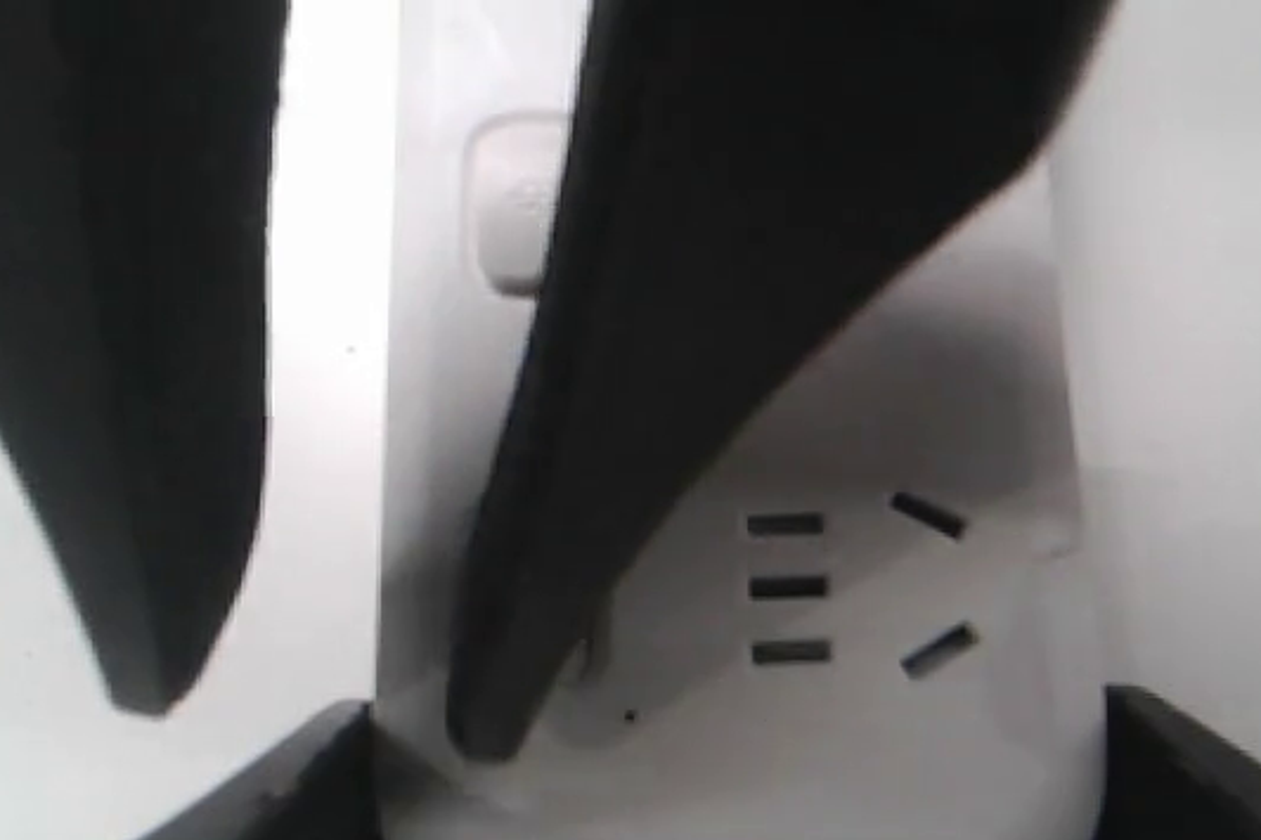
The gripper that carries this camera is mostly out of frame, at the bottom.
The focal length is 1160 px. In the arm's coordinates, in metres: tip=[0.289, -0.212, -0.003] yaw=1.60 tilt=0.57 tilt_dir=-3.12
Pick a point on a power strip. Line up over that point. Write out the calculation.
Power strip: at (753, 808)
Spot straight below the gripper: (740, 826)
Gap right in the image: about 0.001 m
Gap up in the image: about 0.002 m
Image right, in the arm's axes = (cos(yaw), sin(yaw)) = (cos(1.60), sin(1.60)) = (-0.029, 1.000)
Image up, in the arm's axes = (-sin(yaw), cos(yaw)) = (-1.000, -0.029)
Move = gap right * image right + gap up * image up = 0.001 * (-0.029, 1.000) + 0.002 * (-1.000, -0.029) = (-0.002, 0.001) m
Target = tip + move = (0.289, -0.212) + (-0.002, 0.001) = (0.287, -0.211) m
Distance to move = sqrt((-0.002)^2 + 0.001^2) = 0.002 m
Lined up before moving (within 0.02 m)? 0.002 < 0.02, so yes
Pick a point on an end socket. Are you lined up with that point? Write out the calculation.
End socket: at (836, 580)
Spot straight below the gripper: (740, 826)
Gap right in the image: about 0.010 m
Gap up in the image: about 0.024 m
Image right, in the arm's axes = (cos(yaw), sin(yaw)) = (cos(1.60), sin(1.60)) = (-0.029, 1.000)
Image up, in the arm's axes = (-sin(yaw), cos(yaw)) = (-1.000, -0.029)
Move = gap right * image right + gap up * image up = 0.010 * (-0.029, 1.000) + 0.024 * (-1.000, -0.029) = (-0.024, 0.009) m
Target = tip + move = (0.289, -0.212) + (-0.024, 0.009) = (0.265, -0.203) m
Distance to move = sqrt((-0.024)^2 + 0.009^2) = 0.026 m
Lined up (within 0.02 m)? 0.026 >= 0.02, so no
